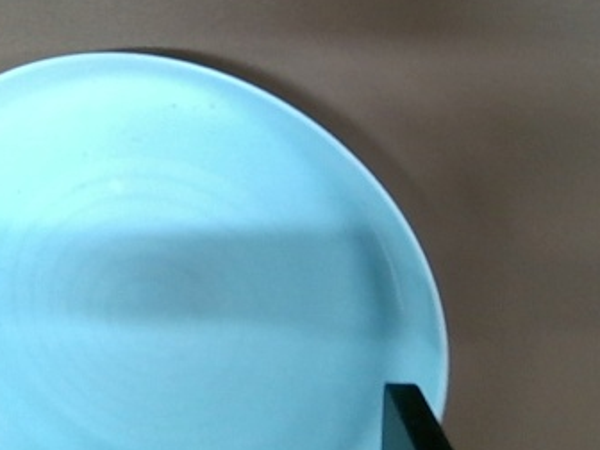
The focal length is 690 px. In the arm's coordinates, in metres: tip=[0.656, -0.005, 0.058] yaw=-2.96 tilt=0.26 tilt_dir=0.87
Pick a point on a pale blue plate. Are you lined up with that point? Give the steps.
Pale blue plate: at (183, 290)
Where the gripper would land: (238, 285)
Gap right in the picture ≈ -0.018 m
Gap up in the picture ≈ -0.004 m
Picture right, in the arm's axes = (cos(yaw), sin(yaw)) = (cos(-2.96), sin(-2.96)) = (-0.984, -0.181)
Picture up, in the arm's axes = (-sin(yaw), cos(yaw)) = (0.181, -0.984)
Move = gap right × picture right + gap up × picture up = -0.018 × (-0.984, -0.181) + (-0.004) × (0.181, -0.984) = (0.017, 0.007) m
Target = tip + move = (0.656, -0.005) + (0.017, 0.007) = (0.673, 0.002) m
Distance to move = √(0.017² + 0.007²) = 0.018 m
Lined up (within 0.02 m)? 0.018 < 0.02, so yes
